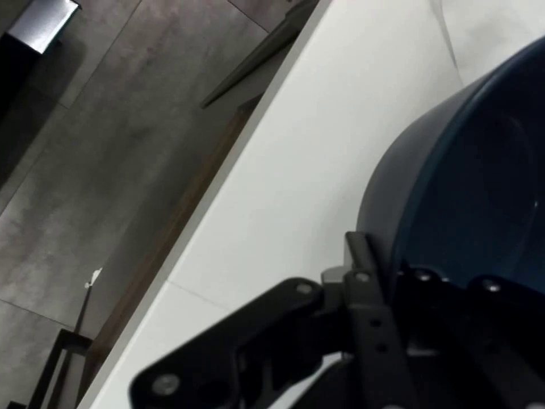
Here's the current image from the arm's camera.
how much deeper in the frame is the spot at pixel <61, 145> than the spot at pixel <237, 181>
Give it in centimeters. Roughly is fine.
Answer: 74 centimetres farther.
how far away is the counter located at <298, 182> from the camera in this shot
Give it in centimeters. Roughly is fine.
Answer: I'd say 29 centimetres.
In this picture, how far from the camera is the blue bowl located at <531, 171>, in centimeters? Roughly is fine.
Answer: Around 21 centimetres.
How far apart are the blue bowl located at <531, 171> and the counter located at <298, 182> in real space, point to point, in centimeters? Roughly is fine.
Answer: 14 centimetres or so.
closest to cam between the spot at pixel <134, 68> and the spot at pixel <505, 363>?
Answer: It looks like the spot at pixel <505, 363> is nearer.
